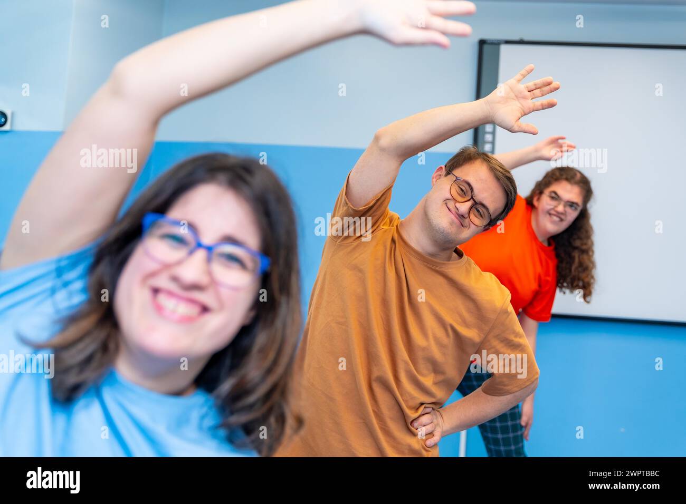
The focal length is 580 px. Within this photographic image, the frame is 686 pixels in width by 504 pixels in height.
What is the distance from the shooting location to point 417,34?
2.63 feet

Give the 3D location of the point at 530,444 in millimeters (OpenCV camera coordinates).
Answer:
(815, 836, 2539)

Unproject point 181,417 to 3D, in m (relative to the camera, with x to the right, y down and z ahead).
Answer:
(-0.24, 0.24, 0.86)

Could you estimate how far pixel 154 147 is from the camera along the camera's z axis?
2807 millimetres

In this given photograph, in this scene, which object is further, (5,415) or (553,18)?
(553,18)

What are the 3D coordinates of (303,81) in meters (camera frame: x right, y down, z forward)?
(-0.19, -0.80, 2.73)

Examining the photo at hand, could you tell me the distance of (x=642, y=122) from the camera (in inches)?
99.0

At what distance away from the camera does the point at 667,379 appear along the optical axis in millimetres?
2516

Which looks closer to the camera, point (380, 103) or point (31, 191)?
point (31, 191)

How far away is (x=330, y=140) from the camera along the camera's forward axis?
8.88 ft

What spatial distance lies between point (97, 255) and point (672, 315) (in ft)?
7.98

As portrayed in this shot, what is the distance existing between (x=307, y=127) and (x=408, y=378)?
5.44 feet

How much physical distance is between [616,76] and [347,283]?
185 cm

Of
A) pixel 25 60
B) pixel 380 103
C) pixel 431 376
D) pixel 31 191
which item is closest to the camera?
pixel 31 191

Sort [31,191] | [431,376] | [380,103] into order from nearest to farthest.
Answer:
[31,191] → [431,376] → [380,103]

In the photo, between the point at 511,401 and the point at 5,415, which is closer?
the point at 5,415

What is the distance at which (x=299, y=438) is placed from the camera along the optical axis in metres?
1.36

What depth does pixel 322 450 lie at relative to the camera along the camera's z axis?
4.38 ft

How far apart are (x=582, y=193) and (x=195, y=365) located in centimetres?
169

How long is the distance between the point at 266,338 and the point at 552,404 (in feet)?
6.63

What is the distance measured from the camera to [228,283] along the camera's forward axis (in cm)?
81

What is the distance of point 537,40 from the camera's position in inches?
102

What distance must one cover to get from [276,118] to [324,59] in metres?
0.35
